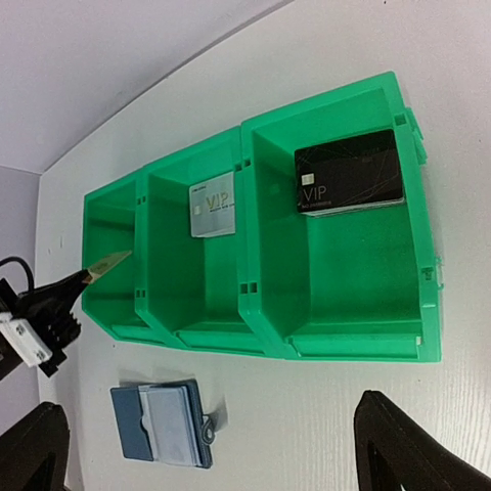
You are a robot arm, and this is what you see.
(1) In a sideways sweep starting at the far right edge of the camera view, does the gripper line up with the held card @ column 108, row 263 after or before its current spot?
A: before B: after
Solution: B
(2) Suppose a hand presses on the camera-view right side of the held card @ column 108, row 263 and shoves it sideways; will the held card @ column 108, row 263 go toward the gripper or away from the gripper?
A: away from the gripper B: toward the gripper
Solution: A
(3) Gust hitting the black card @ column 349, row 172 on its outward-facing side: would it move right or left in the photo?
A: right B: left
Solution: B
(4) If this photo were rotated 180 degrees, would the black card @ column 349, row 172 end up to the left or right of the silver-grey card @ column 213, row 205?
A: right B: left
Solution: B
